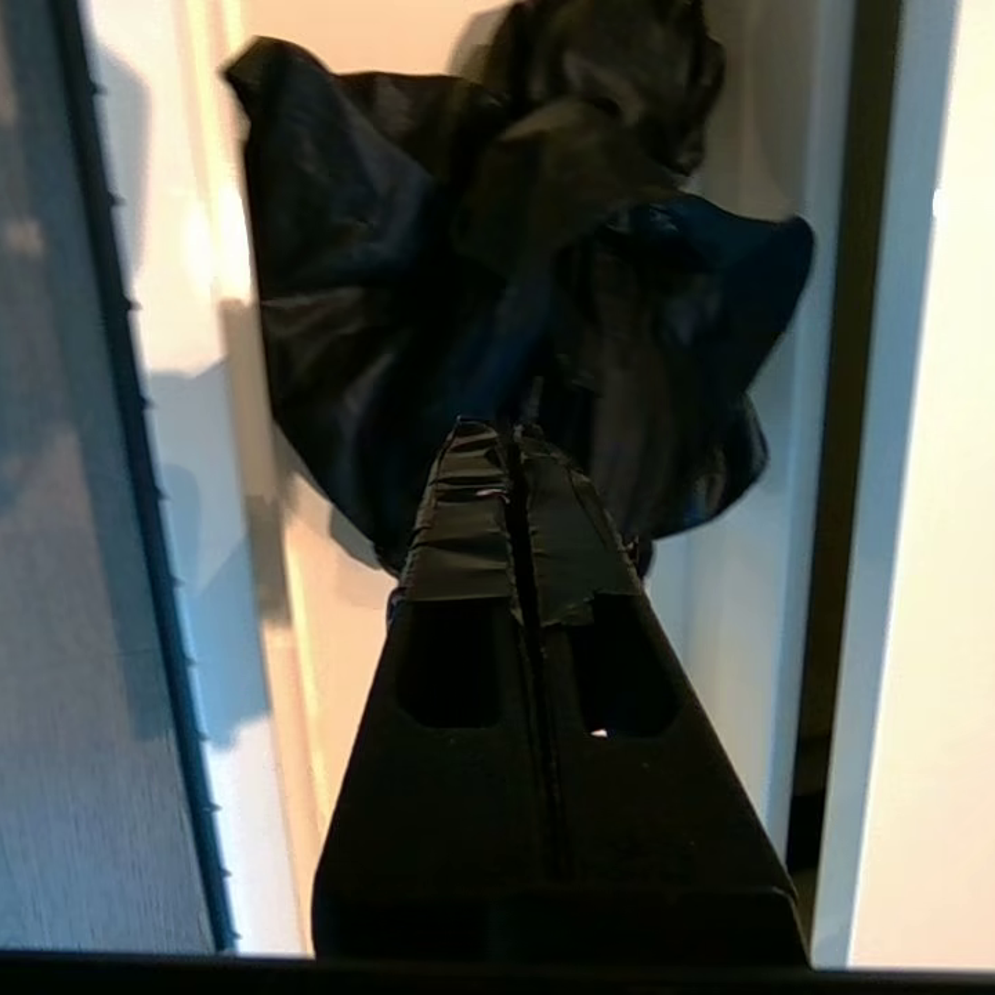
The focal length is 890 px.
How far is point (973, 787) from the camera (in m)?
0.304
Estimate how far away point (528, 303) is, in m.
0.245
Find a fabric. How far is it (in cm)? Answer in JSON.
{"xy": [506, 281], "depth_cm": 23.9}
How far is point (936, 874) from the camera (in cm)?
31.3
